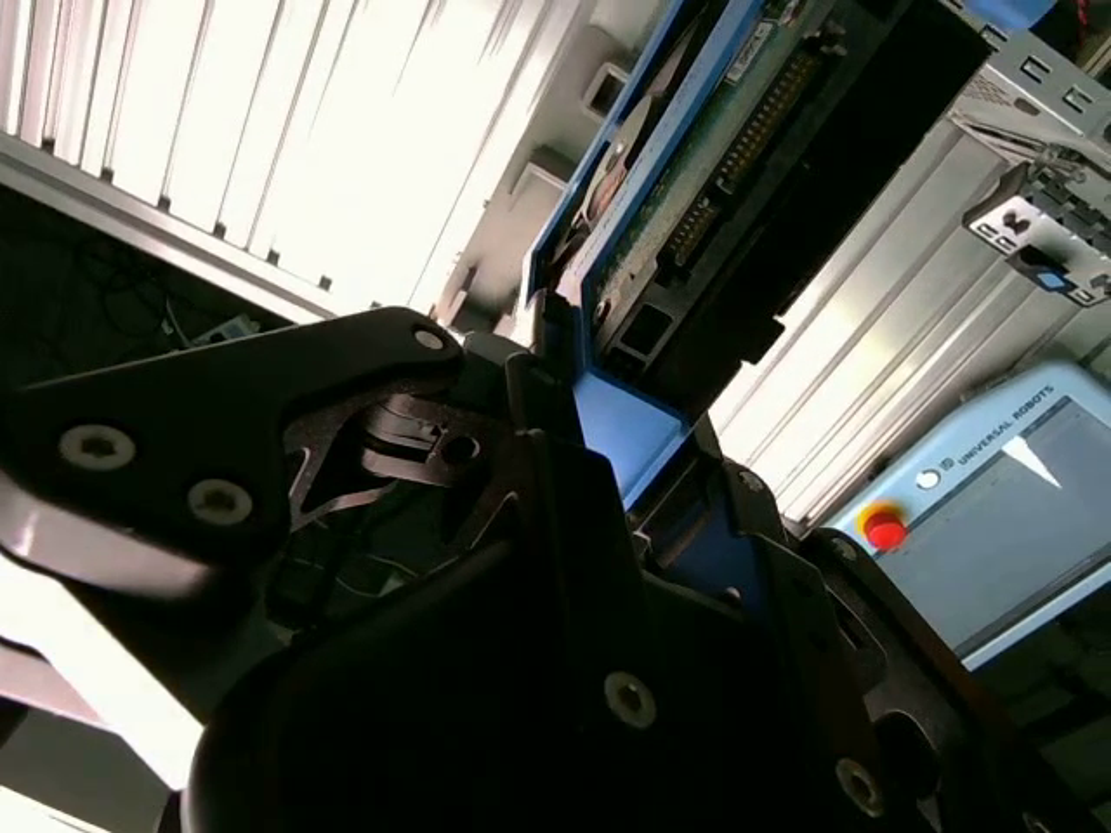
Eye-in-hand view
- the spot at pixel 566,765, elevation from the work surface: 43.5 centimetres
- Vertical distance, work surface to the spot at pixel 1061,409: 3.6 centimetres
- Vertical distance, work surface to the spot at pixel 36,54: 0.0 centimetres
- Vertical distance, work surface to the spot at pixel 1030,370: 3.2 centimetres
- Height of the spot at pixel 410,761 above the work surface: 43.6 centimetres
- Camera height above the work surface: 47.2 centimetres
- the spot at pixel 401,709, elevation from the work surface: 43.2 centimetres
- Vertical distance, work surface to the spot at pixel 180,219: 0.0 centimetres
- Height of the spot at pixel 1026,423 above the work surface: 3.7 centimetres
